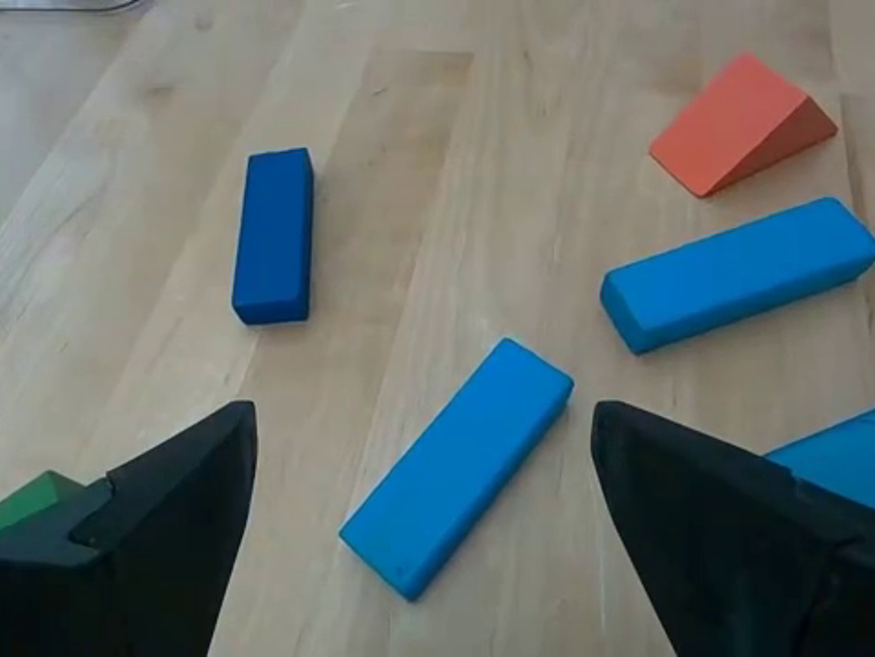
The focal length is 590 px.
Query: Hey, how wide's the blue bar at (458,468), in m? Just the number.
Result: 0.025
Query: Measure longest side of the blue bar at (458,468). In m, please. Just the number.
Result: 0.075
